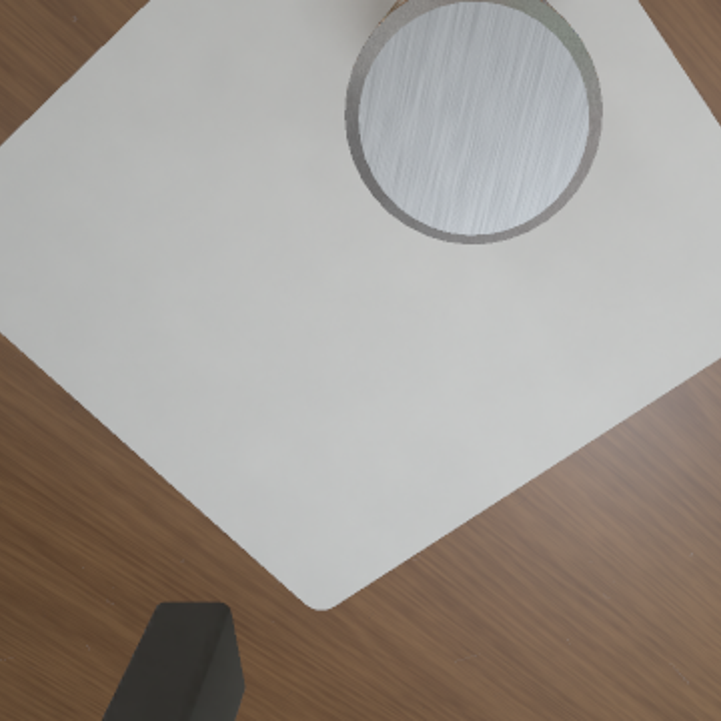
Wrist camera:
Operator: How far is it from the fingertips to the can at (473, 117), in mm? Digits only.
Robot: 157
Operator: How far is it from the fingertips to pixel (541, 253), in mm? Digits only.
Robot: 283
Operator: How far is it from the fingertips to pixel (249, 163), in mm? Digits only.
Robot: 290
